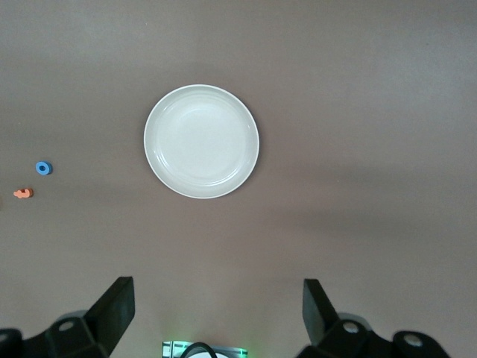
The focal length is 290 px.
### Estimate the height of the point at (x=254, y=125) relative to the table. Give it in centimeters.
roughly 2.5 cm

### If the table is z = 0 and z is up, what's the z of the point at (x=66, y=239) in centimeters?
roughly 0.0 cm

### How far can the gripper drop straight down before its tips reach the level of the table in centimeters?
roughly 37.9 cm

